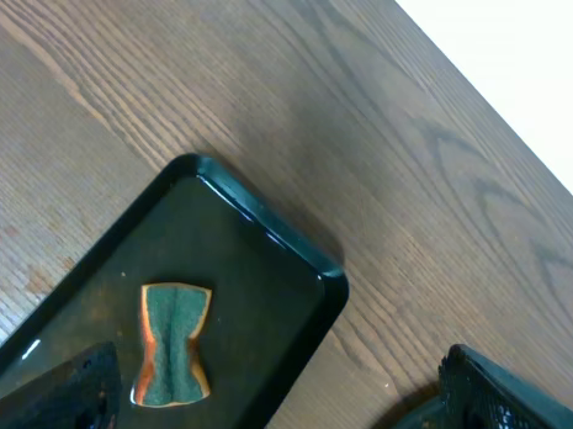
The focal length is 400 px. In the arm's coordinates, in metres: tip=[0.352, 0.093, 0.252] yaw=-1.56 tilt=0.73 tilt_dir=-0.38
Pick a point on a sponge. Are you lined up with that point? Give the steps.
Sponge: at (170, 384)
Where the gripper would land if lowered vertically: (184, 323)
Gap right in the picture ≈ -0.007 m
Gap up in the picture ≈ -0.045 m
Picture right, in the arm's axes = (cos(yaw), sin(yaw)) = (cos(-1.56), sin(-1.56)) = (0.011, -1.000)
Picture up, in the arm's axes = (-sin(yaw), cos(yaw)) = (1.000, 0.011)
Move = gap right × picture right + gap up × picture up = -0.007 × (0.011, -1.000) + (-0.045) × (1.000, 0.011) = (-0.045, 0.007) m
Goal = tip + move = (0.352, 0.093) + (-0.045, 0.007) = (0.307, 0.100) m
Length of the move = √((-0.045)² + 0.007²) = 0.046 m
Lined up (within 0.02 m)? 0.046 ≥ 0.02, so no
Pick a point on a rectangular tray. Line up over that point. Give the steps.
Rectangular tray: at (197, 234)
Where the gripper would land if lowered vertically: (184, 323)
Gap right in the picture ≈ 0.011 m
Gap up in the picture ≈ 0.074 m
Picture right, in the arm's axes = (cos(yaw), sin(yaw)) = (cos(-1.56), sin(-1.56)) = (0.011, -1.000)
Picture up, in the arm's axes = (-sin(yaw), cos(yaw)) = (1.000, 0.011)
Move = gap right × picture right + gap up × picture up = 0.011 × (0.011, -1.000) + 0.074 × (1.000, 0.011) = (0.074, -0.010) m
Goal = tip + move = (0.352, 0.093) + (0.074, -0.010) = (0.426, 0.083) m
Length of the move = √(0.074² + (-0.010)²) = 0.075 m
Lined up to begin with (within 0.02 m)? 0.075 ≥ 0.02, so no
